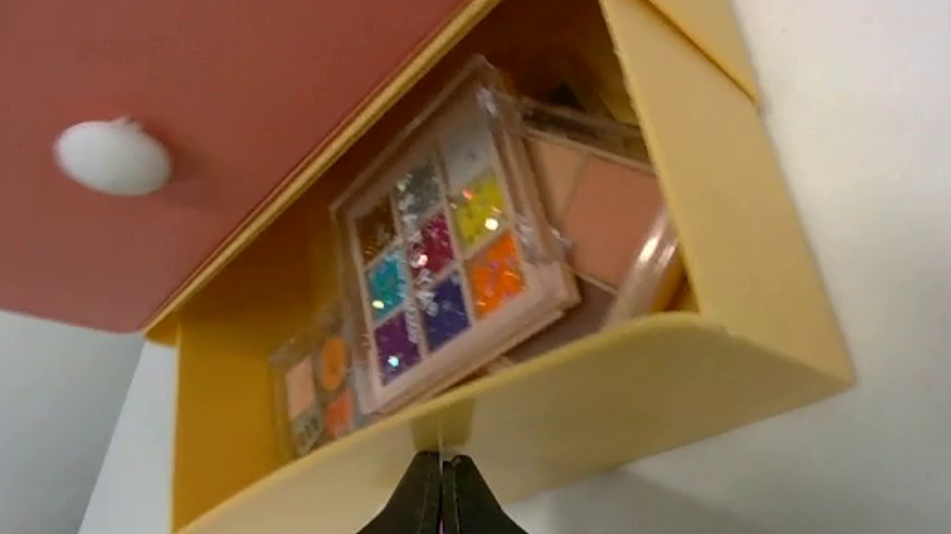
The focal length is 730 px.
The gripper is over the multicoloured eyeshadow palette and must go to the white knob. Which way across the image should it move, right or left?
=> Left
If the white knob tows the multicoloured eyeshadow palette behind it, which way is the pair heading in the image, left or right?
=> Left
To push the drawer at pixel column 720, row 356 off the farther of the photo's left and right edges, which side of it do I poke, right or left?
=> Right
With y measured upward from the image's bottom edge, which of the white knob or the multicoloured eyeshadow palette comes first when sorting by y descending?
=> The white knob
